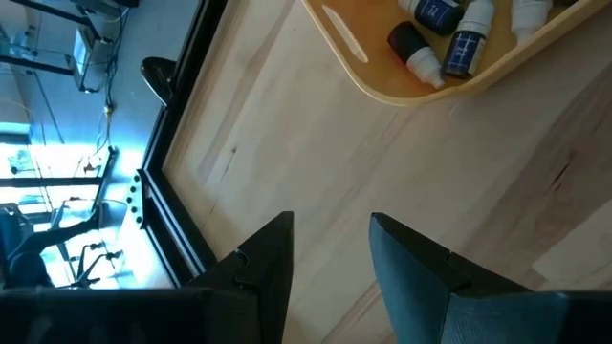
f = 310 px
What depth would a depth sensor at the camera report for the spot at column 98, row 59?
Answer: Approximately 263 cm.
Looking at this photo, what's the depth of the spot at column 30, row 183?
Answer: I'd estimate 241 cm.
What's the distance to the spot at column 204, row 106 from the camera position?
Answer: Somewhere near 37 cm.
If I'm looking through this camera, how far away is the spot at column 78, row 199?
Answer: It's roughly 278 cm from the lens.
